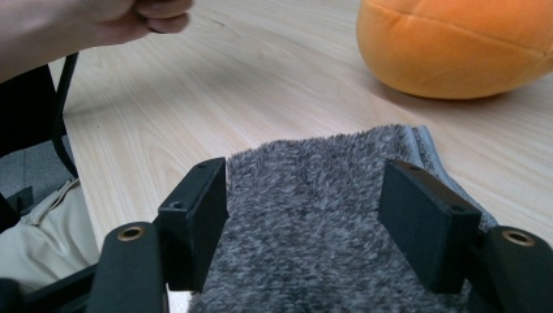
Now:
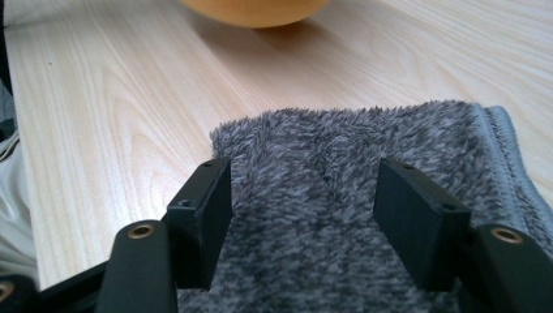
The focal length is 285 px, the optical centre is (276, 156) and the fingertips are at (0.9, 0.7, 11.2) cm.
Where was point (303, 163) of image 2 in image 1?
[291, 173]
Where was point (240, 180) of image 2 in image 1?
[248, 188]
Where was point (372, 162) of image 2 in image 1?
[338, 168]
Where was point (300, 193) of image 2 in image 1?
[289, 190]
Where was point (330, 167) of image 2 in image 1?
[310, 175]
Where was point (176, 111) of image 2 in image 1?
[197, 151]
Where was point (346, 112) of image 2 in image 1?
[320, 139]
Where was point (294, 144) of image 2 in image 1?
[284, 161]
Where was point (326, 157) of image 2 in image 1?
[307, 168]
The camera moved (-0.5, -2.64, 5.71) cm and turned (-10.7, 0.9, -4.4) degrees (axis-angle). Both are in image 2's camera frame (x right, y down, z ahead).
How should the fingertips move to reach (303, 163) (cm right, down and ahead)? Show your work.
In image 1: (291, 173)
Lens distortion: small
With the camera's turn undone = (291, 173) rotated by (10.7, -0.9, 4.4) degrees = (287, 121)
Shift in y = 121 - 163 = -42 px
Pixels from centre = 121 - 156 = -35 px
Depth = (focal length * move down - pixels from centre * move ahead) / shift = (285 * (-2.64) - (-35) * 5.71) / (-42) = (-752.4 - (-199.85)) / (-42) = -552.55 / (-42) = 13.2 cm
Right of the camera = (x - centre x) * depth / focal length = (303 - 276) * 13.2 / 285 = 1.3 cm
Down from the camera = (y - centre y) * depth / focal length = (163 - 156) * 13.2 / 285 = 0.3 cm
Offset = (right, down, depth) - fingertips = (1.3, 0.3, 13.2) - (0.9, 0.7, 11.2) = (0.4, -0.4, 2.0) cm
Between the fingers? no
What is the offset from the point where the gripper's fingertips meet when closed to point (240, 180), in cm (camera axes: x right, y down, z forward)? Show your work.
In image 1: (248, 188)
Lens distortion: small
With the camera's turn undone = (248, 188) rotated by (10.7, -0.9, 4.4) degrees = (243, 132)
Shift in y = 132 - 180 = -48 px
Pixels from centre = 132 - 156 = -24 px
Depth = (focal length * move down - pixels from centre * move ahead) / shift = (285 * (-2.64) - (-24) * 5.71) / (-48) = (-752.4 - (-137.04)) / (-48) = -615.36 / (-48) = 12.8 cm
Right of the camera = (x - centre x) * depth / focal length = (240 - 276) * 12.8 / 285 = -1.6 cm
Down from the camera = (y - centre y) * depth / focal length = (180 - 156) * 12.8 / 285 = 1.1 cm
Offset = (right, down, depth) - fingertips = (-1.6, 1.1, 12.8) - (0.9, 0.7, 11.2) = (-2.5, 0.4, 1.6) cm
Between the fingers? maybe
